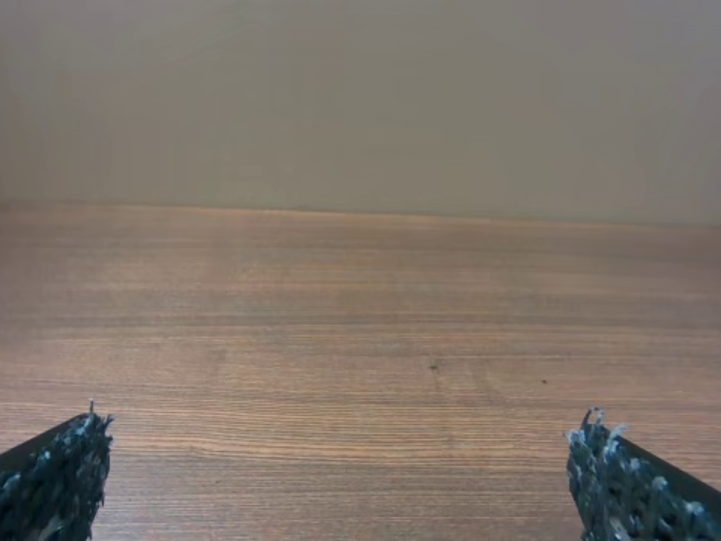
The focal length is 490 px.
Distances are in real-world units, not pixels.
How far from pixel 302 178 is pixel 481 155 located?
221mm

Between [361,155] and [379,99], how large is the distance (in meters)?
0.069

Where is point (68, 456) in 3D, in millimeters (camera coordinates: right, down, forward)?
(-49, 31, 80)

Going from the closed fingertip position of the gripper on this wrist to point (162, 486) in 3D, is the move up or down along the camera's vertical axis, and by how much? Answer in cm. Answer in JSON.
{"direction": "down", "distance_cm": 8.9}

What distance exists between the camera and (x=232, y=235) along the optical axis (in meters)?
0.551

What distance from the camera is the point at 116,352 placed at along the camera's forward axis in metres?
0.367

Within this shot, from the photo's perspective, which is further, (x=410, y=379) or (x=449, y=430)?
(x=410, y=379)

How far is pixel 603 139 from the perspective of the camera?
59.1 cm

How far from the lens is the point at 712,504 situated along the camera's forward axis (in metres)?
0.064

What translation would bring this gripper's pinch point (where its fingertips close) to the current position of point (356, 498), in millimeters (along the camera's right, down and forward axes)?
(1, 95, 180)

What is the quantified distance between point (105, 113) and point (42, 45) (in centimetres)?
9.0

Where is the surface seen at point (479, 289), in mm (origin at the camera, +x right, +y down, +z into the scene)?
(117, 18, 482)

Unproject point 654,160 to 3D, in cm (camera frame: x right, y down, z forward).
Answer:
(36.2, -13.6, 60.7)

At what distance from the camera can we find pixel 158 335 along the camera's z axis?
0.388 meters

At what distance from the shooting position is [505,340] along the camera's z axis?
412mm

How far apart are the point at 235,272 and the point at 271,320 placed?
89 mm

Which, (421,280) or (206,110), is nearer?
(421,280)

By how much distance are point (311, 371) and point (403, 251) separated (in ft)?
0.714

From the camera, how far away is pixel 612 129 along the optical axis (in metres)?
0.586

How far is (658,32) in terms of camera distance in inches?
20.99

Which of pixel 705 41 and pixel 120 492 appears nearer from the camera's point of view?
pixel 120 492

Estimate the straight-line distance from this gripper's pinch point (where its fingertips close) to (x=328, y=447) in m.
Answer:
0.224

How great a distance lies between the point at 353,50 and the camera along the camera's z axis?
535mm

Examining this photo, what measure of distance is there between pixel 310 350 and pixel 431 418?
0.109 meters

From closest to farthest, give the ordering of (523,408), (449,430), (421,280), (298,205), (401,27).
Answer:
(449,430) → (523,408) → (421,280) → (401,27) → (298,205)

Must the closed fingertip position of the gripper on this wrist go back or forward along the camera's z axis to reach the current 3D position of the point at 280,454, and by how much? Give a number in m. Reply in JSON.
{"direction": "forward", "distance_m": 0.201}

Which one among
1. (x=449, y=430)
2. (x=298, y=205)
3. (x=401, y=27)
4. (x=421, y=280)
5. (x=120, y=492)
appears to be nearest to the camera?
(x=120, y=492)
